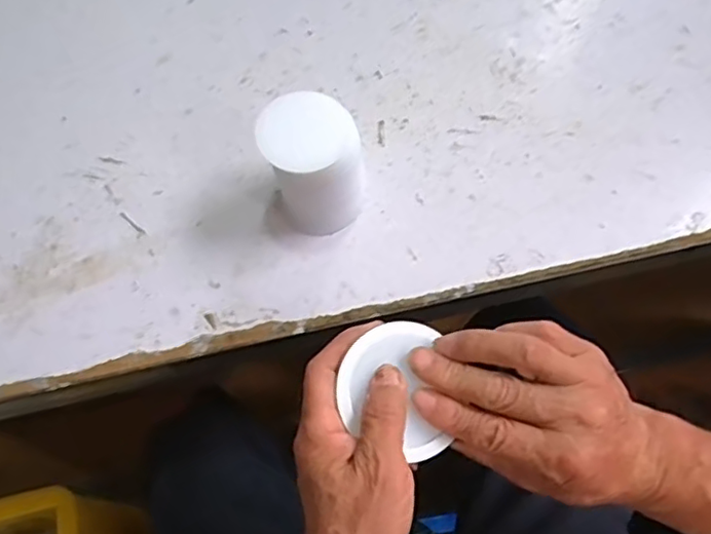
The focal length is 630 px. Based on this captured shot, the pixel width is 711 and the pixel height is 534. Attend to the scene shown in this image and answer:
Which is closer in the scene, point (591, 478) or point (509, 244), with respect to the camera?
point (591, 478)

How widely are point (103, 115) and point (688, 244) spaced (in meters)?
0.454

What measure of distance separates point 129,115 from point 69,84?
63 millimetres

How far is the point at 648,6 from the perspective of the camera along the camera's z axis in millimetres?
539

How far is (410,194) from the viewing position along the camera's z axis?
0.464 meters

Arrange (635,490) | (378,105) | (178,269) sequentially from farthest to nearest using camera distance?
1. (378,105)
2. (178,269)
3. (635,490)

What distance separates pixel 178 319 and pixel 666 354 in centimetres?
109.0

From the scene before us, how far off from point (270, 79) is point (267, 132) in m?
0.142

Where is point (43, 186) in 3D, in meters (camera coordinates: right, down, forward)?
(-0.235, -0.061, 0.472)

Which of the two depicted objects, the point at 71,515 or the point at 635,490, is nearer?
the point at 635,490

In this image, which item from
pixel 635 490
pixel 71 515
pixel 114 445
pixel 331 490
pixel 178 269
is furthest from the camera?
pixel 114 445

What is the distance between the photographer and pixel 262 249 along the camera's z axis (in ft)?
1.473

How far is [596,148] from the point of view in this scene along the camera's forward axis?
1.567ft

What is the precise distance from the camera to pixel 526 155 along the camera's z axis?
0.478m

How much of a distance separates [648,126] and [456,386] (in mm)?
296

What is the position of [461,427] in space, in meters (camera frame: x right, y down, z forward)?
(0.055, 0.083, 0.322)

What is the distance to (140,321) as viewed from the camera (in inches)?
16.86

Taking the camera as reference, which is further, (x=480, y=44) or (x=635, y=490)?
(x=480, y=44)

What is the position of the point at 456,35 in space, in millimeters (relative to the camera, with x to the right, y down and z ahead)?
(85, -195, 527)

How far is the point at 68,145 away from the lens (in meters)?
0.487

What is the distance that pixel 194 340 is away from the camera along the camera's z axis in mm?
422

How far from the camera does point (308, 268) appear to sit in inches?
17.36

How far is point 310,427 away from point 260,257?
163 millimetres
